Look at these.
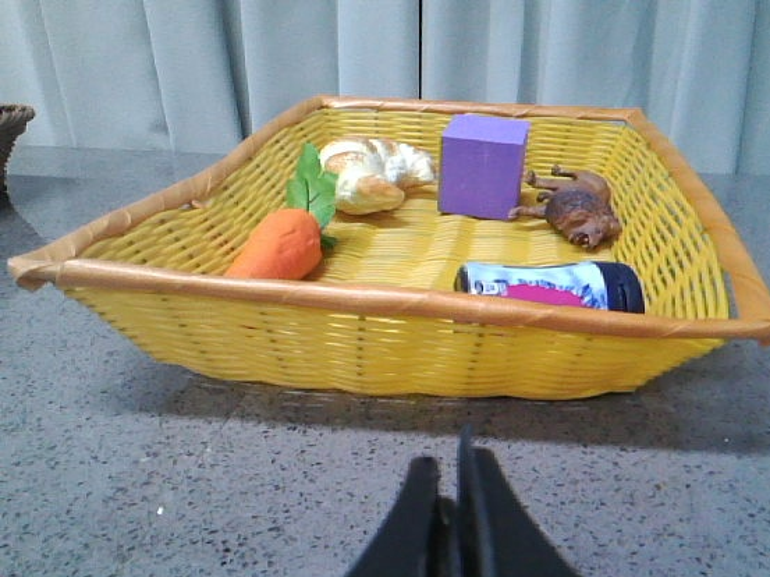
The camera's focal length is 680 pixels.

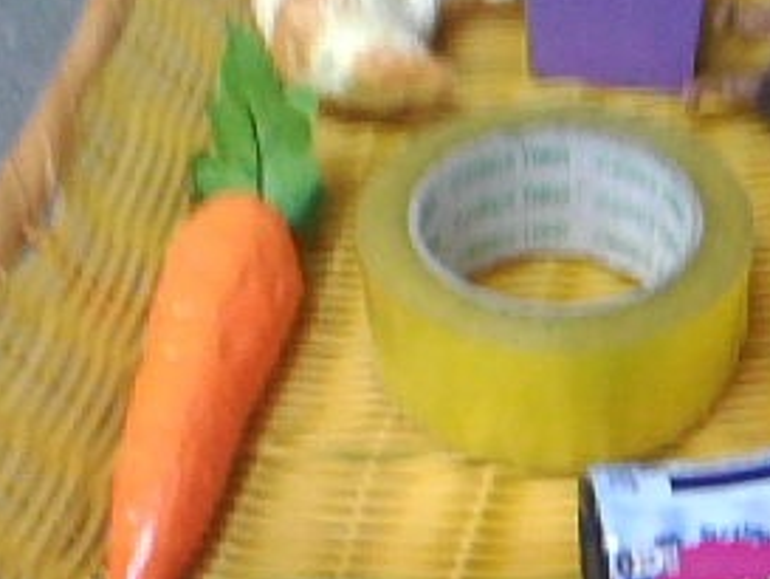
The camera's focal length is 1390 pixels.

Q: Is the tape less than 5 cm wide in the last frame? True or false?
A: false
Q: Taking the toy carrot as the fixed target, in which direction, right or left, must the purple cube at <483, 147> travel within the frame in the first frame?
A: left
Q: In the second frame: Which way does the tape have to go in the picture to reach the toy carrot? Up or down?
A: up
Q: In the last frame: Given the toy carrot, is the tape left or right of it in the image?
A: right
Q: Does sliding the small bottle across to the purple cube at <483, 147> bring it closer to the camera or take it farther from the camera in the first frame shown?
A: farther
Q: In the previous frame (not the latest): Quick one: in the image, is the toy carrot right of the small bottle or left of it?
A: left
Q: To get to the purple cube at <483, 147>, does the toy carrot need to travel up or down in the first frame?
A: up
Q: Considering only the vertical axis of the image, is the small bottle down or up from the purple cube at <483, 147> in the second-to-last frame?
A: down
